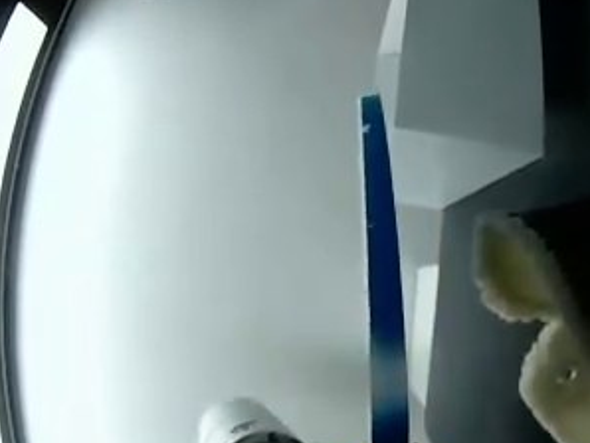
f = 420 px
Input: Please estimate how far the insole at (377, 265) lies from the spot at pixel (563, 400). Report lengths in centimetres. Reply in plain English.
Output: Measured in 3D, the distance from the insole at (377, 265) to the spot at pixel (563, 400) is 8.9 centimetres.
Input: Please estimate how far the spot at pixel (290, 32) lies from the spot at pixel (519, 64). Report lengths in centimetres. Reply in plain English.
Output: Measured in 3D, the distance from the spot at pixel (290, 32) to the spot at pixel (519, 64) is 149.0 centimetres.
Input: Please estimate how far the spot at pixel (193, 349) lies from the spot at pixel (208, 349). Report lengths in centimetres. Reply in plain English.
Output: Measured in 3D, the distance from the spot at pixel (193, 349) to the spot at pixel (208, 349) is 6.5 centimetres.
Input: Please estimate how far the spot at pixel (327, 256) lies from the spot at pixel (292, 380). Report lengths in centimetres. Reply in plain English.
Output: Measured in 3D, the distance from the spot at pixel (327, 256) to the spot at pixel (292, 380) is 48.5 centimetres.
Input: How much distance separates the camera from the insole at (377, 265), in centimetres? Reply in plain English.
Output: The insole at (377, 265) lies at roughly 10.1 centimetres from the camera.
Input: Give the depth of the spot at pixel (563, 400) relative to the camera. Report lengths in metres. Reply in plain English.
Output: Measured from the camera, the spot at pixel (563, 400) is 0.114 metres away.
